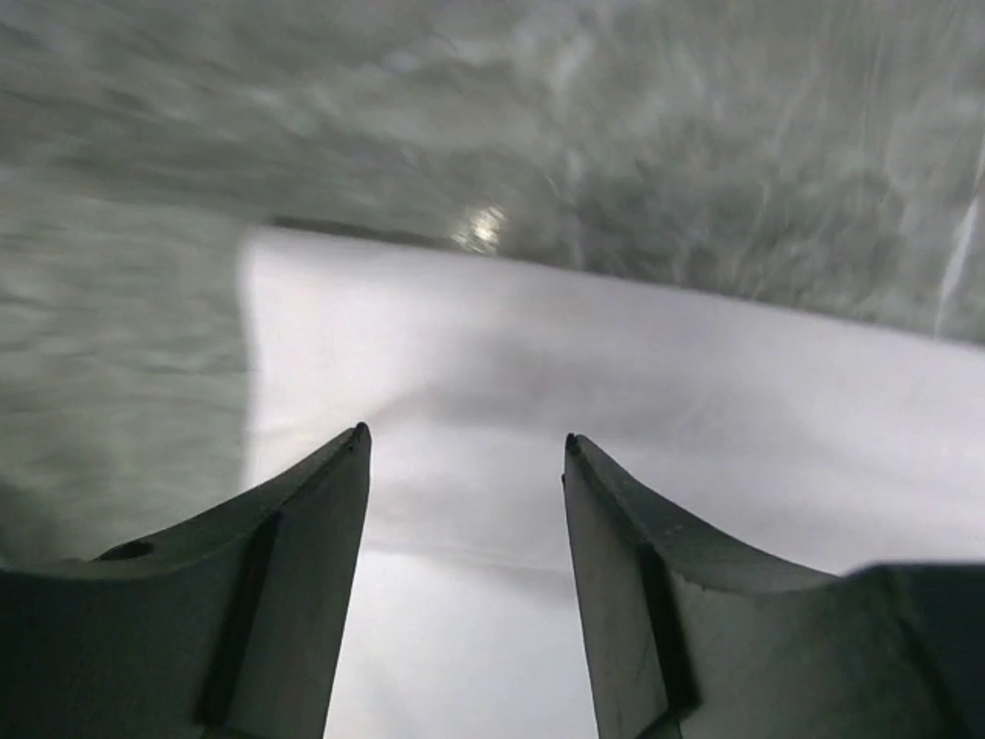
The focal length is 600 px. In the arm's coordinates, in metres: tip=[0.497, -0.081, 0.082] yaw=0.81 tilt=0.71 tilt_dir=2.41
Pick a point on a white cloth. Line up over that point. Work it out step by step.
White cloth: at (825, 439)
Going straight down, the gripper lands at: (480, 389)
Gap right in the image: about 0.123 m
Gap up in the image: about -0.015 m
Image right, in the arm's axes = (cos(yaw), sin(yaw)) = (cos(0.81), sin(0.81)) = (0.689, 0.724)
Image up, in the arm's axes = (-sin(yaw), cos(yaw)) = (-0.724, 0.689)
Move = gap right * image right + gap up * image up = 0.123 * (0.689, 0.724) + (-0.015) * (-0.724, 0.689) = (0.096, 0.079) m
Goal = tip + move = (0.497, -0.081) + (0.096, 0.079) = (0.593, -0.002) m
Length of the move = sqrt(0.096^2 + 0.079^2) = 0.124 m
Lined up already (within 0.02 m)? 0.124 >= 0.02, so no
